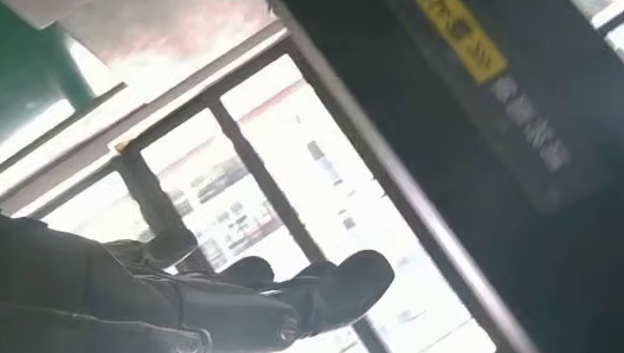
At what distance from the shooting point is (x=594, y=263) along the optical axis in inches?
10.06

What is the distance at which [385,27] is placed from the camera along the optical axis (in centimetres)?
25.3

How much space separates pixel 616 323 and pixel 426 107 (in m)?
0.132

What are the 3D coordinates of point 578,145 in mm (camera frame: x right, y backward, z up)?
(122, -251, 15)

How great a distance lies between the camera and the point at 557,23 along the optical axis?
24.7cm

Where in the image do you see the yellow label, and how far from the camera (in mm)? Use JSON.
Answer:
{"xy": [450, 15], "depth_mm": 250}

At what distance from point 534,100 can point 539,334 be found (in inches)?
4.39

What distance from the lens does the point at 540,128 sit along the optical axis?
25.2 centimetres

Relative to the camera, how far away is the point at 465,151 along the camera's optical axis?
256 millimetres

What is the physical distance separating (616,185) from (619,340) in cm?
7.2

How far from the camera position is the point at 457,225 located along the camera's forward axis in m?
0.261

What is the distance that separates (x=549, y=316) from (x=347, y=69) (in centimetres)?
15.2

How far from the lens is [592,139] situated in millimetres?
251

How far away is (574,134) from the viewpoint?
25.1cm

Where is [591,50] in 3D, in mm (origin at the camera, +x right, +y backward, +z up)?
(128, -248, 59)
